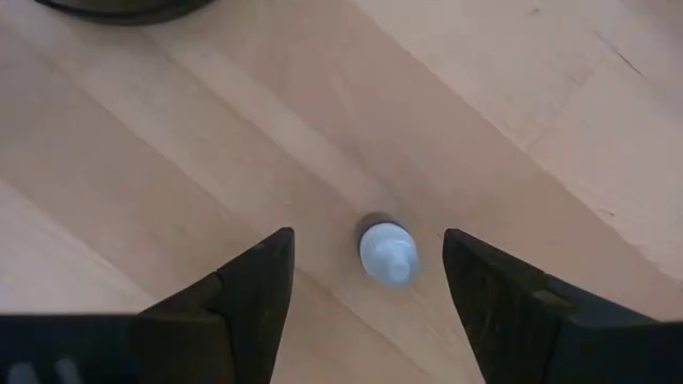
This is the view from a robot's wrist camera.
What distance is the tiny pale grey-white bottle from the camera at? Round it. about 10 cm
